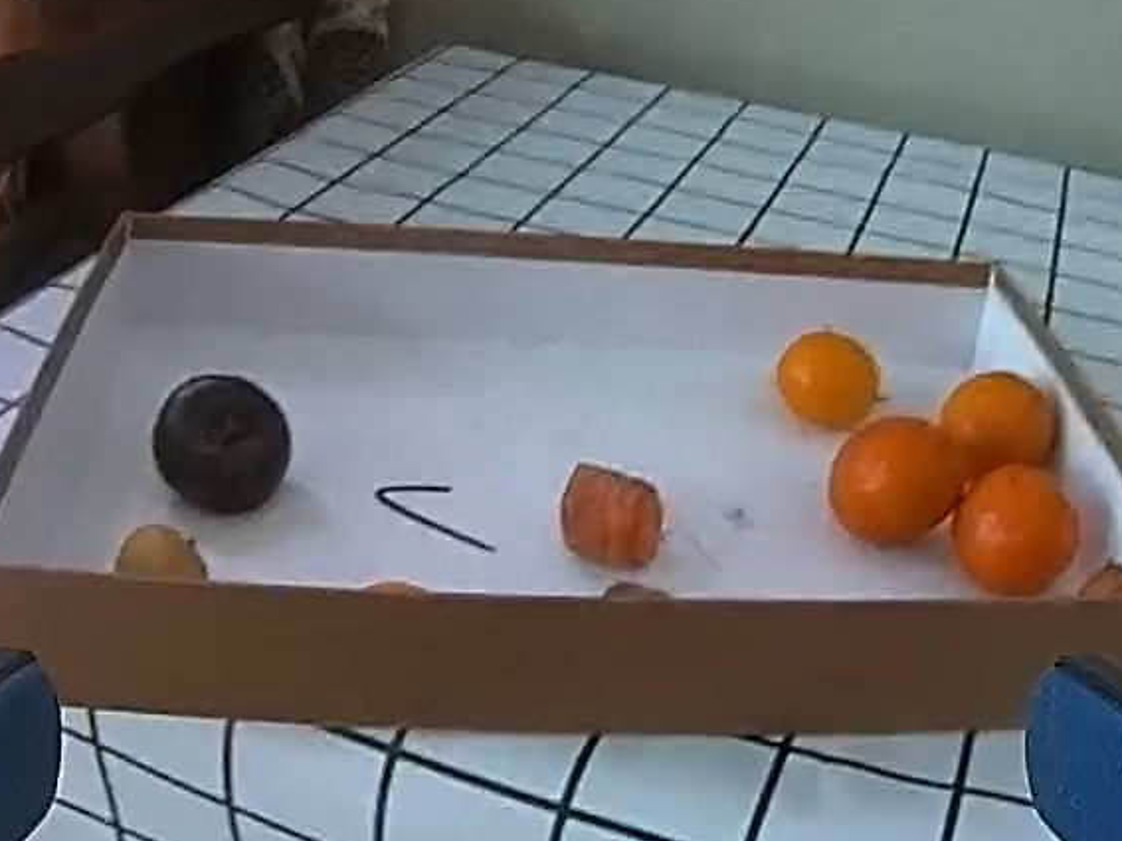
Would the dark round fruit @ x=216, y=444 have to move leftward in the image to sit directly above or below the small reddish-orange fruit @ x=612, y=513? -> No
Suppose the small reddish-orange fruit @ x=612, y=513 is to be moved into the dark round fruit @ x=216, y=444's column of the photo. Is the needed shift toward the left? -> Yes
